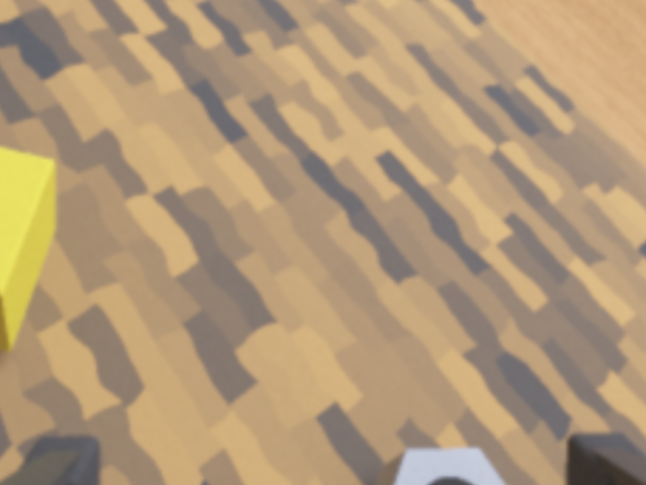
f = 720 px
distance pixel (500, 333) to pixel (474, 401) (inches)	1
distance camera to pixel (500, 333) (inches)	10
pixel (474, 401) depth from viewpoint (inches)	10
